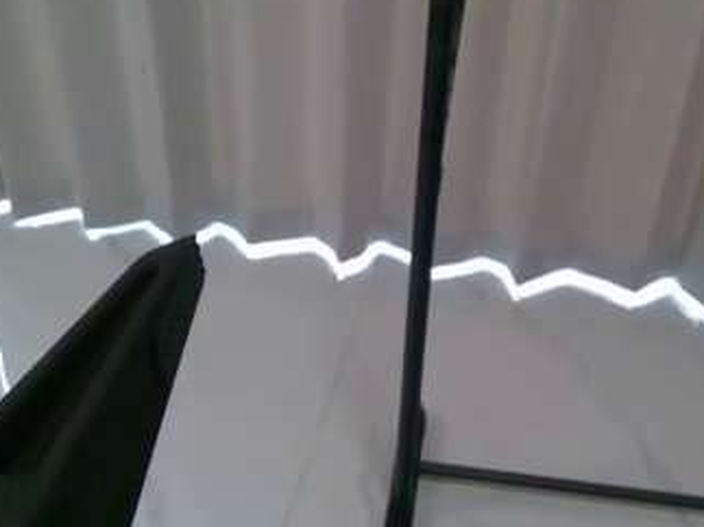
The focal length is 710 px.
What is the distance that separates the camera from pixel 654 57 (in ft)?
3.732

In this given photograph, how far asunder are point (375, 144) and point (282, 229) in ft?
0.956

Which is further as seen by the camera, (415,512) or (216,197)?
(216,197)

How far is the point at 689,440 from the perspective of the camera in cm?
111.0

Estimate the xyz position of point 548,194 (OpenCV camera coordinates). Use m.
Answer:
(0.365, -0.126, 1.286)

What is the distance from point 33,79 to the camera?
1.380 meters

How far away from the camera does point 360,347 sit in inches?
50.68

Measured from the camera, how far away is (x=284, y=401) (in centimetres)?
116.4

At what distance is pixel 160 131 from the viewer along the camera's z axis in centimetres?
135.2

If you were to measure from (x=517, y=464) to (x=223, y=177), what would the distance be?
0.780 metres

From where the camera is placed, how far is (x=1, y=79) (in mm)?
1385

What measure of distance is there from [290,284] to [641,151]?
27.73 inches

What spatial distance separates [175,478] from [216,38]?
73.9 centimetres

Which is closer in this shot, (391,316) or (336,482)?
(336,482)

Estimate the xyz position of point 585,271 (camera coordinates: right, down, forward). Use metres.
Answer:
(0.488, 0.016, 1.442)

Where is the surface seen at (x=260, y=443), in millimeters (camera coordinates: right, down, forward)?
(-134, 273, 1084)

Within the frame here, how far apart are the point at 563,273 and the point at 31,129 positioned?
109.7 centimetres

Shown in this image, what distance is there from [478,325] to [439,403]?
0.236 m

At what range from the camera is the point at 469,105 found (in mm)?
1274

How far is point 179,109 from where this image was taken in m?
1.348
